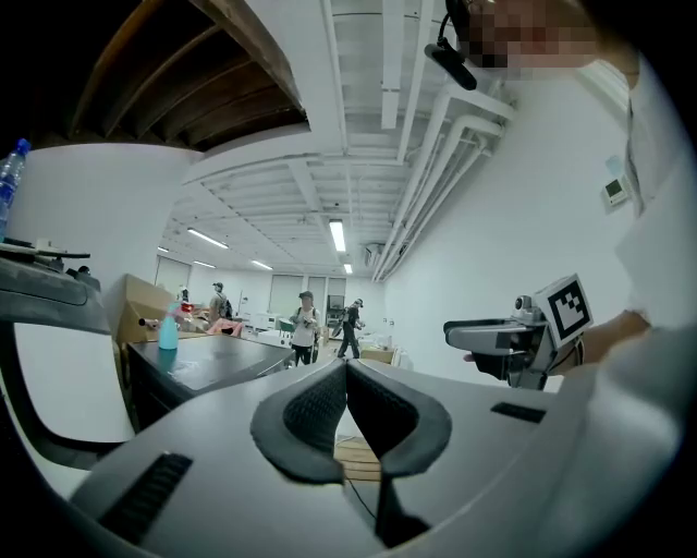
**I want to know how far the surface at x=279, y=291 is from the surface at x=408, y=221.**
4.24 m

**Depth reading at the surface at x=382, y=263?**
3.90 m

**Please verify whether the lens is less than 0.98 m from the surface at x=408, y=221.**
no

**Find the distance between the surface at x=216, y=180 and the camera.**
1.72 m

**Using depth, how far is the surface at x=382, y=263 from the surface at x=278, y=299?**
3.30 m

